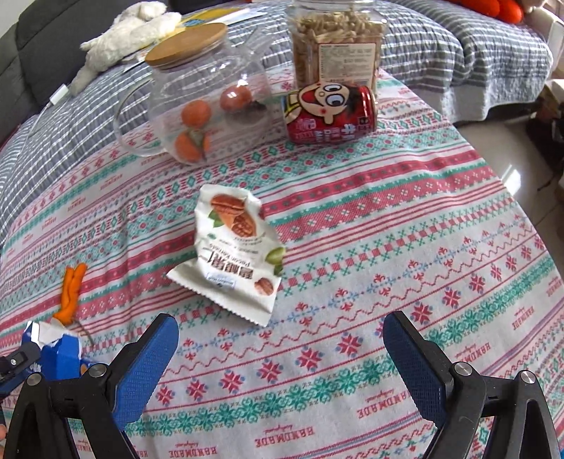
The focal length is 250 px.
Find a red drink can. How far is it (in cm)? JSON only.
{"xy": [329, 112], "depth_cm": 19.4}
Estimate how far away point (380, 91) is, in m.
0.27
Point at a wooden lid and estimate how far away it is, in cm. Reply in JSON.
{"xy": [187, 45], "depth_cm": 15.4}
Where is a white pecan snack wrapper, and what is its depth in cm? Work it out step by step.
Location: (234, 254)
Endpoints: (216, 303), (256, 197)
Apparent size = sqrt((256 - 216)^2 + (303 - 197)^2) = 113 px
Real size ≈ 8.3 cm
Depth = focal length * real size / apparent size = 250 * 8.3 / 113 = 18.4 cm
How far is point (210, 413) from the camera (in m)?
0.14
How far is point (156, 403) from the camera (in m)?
0.15
